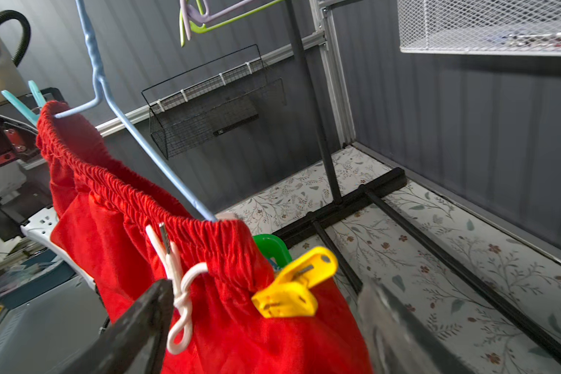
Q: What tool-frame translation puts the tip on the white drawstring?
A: Left: 0.060 meters; down: 0.066 meters; forward: 0.045 meters
